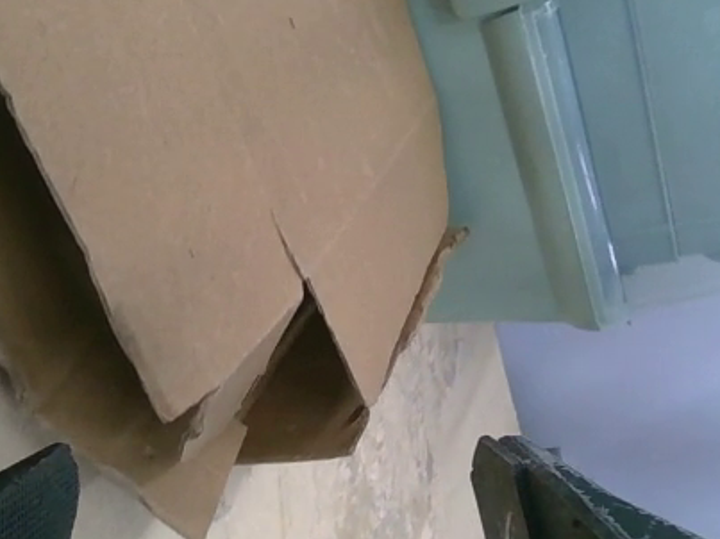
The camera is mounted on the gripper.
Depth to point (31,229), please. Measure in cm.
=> Looks like 20.7 cm.
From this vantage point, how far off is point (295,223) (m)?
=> About 0.212 m.
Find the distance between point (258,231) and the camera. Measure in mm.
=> 197 mm.
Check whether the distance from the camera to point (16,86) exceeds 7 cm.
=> Yep.
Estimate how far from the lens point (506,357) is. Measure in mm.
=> Looks like 666 mm.
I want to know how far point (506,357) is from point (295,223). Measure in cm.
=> Estimated: 48.4 cm.
